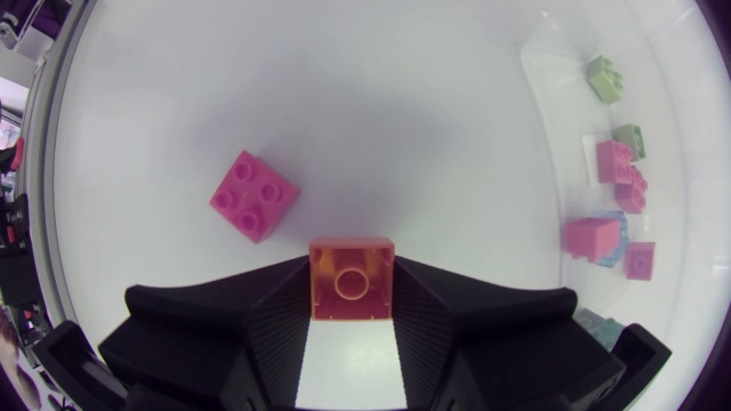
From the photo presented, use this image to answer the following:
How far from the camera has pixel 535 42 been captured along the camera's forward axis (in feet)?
0.458

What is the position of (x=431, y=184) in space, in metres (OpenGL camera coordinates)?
(0.040, 0.004, -0.132)

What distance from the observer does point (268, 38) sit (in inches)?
5.23

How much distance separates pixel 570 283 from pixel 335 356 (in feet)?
0.565

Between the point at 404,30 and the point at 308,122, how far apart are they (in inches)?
3.31

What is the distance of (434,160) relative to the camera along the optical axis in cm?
13.3

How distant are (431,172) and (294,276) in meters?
0.090

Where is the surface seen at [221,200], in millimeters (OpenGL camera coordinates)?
(-62, -4, -109)

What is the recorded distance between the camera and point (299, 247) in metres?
0.129

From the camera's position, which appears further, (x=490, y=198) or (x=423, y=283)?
(x=490, y=198)

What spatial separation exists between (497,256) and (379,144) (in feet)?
0.307

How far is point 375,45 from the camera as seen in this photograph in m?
0.135

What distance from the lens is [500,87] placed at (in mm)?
136

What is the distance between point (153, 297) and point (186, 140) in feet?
0.389

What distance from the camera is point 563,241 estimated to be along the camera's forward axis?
0.432ft

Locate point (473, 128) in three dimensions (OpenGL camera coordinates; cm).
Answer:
(6.7, 3.7, -13.4)

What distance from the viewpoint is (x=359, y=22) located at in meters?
0.135

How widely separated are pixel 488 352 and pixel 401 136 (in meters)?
0.112

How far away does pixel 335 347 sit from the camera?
0.127m
